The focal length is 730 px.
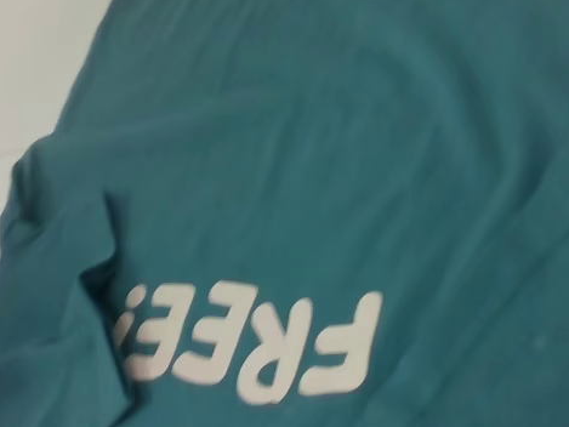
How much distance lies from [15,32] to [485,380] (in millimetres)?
674

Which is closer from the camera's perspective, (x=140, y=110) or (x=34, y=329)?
(x=34, y=329)

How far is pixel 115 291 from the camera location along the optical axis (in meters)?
0.420

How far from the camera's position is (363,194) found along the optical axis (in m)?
0.348

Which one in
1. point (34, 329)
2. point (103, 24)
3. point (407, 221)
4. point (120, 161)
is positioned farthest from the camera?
point (103, 24)

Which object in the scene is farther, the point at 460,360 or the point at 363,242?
the point at 363,242

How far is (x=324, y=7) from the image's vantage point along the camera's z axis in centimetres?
46.0

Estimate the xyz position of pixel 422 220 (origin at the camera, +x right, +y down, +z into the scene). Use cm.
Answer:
(6.0, 0.3, 31.7)

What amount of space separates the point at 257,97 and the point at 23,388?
21.4 centimetres

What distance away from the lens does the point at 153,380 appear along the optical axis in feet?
1.183

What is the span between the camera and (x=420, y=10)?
1.323 ft

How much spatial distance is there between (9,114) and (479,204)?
1.630ft

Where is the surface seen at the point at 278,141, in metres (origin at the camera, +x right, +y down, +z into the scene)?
(-0.003, -0.040, 0.411)

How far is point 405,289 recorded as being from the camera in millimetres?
301

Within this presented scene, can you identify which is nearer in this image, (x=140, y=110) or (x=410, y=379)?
(x=410, y=379)

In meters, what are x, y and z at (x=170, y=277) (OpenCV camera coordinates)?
(-0.062, 0.035, 0.400)

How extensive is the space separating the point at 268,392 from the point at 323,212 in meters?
0.092

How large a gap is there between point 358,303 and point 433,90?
116 millimetres

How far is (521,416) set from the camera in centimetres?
24.2

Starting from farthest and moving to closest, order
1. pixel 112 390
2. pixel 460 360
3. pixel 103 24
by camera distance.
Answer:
1. pixel 103 24
2. pixel 112 390
3. pixel 460 360

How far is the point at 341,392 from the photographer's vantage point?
291mm

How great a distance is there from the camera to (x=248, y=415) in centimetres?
31.3

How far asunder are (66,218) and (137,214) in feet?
0.217
